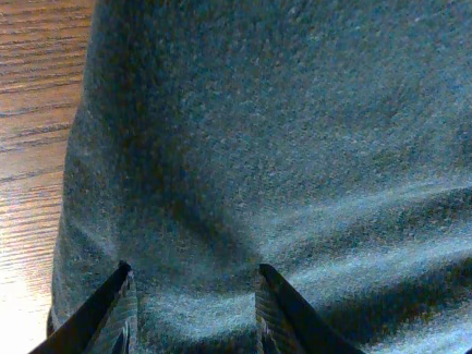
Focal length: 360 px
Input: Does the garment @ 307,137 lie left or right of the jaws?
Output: right
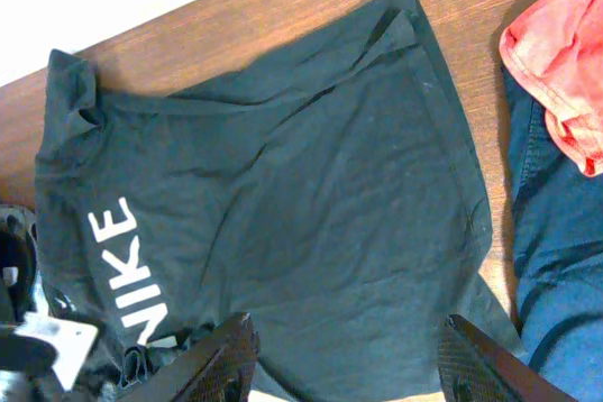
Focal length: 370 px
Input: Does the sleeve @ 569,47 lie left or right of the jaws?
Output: right
